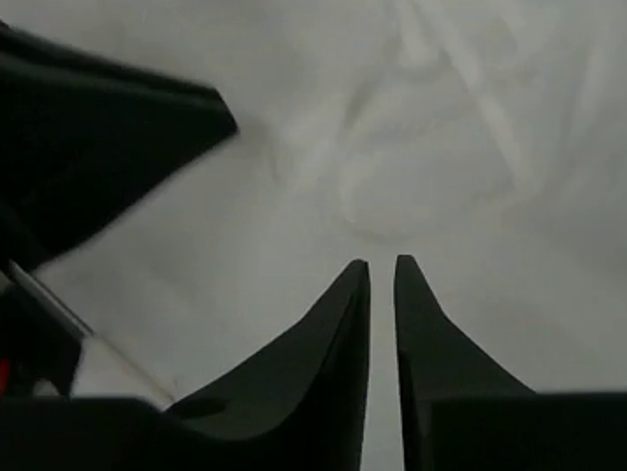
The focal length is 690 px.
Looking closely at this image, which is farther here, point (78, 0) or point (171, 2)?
point (78, 0)

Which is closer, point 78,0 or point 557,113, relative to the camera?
point 557,113

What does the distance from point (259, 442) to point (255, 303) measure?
272 mm

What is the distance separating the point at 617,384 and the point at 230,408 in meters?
0.18

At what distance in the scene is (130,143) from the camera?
24.6 cm

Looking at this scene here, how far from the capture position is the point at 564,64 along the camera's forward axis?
230mm

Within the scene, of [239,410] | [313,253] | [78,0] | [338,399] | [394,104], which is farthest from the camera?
[78,0]

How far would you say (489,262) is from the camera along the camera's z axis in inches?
9.88

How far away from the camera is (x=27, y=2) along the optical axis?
468 mm

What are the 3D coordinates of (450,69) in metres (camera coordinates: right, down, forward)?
(0.053, -0.064, 0.260)

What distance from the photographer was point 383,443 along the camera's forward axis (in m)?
0.28

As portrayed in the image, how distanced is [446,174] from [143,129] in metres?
0.11

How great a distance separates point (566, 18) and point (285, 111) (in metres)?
0.14

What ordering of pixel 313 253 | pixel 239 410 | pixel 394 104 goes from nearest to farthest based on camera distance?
pixel 239 410, pixel 394 104, pixel 313 253

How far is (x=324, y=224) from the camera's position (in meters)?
0.30

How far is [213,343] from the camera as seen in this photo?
1.145 ft

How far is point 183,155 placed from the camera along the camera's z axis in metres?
0.26

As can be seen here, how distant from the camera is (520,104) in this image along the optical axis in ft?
0.79

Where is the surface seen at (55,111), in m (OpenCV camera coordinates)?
(-0.082, -0.040, 0.230)

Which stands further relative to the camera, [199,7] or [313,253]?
[199,7]

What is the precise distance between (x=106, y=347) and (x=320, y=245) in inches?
6.36

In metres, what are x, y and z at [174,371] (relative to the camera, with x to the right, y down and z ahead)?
(-0.069, 0.068, 0.367)
